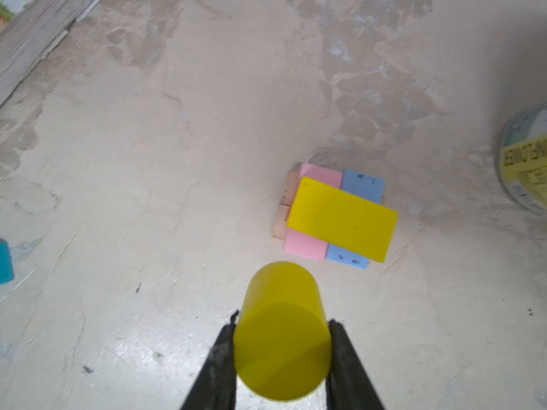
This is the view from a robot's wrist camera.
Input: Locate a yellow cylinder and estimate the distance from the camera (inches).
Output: (281, 331), 3.4 inches
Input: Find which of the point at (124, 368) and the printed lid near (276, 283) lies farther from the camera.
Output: I don't see the printed lid anywhere in the frame.
